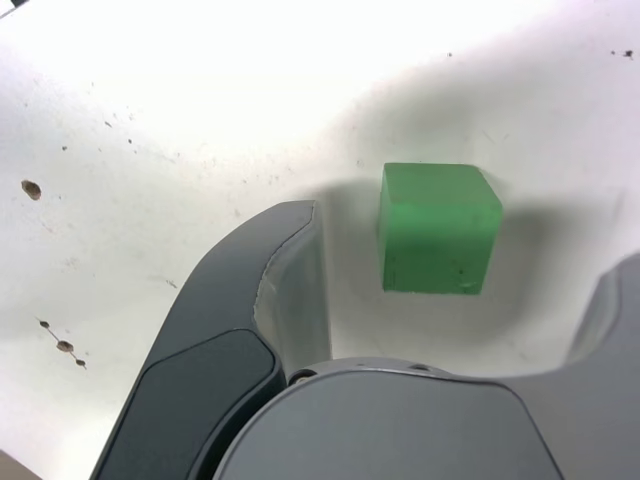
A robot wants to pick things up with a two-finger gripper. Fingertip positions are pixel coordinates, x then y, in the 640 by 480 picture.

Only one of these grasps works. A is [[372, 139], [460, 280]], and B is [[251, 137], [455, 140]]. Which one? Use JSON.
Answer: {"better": "A", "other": "slips"}

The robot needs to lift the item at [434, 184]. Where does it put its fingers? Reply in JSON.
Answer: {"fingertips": [[354, 212], [498, 216]]}

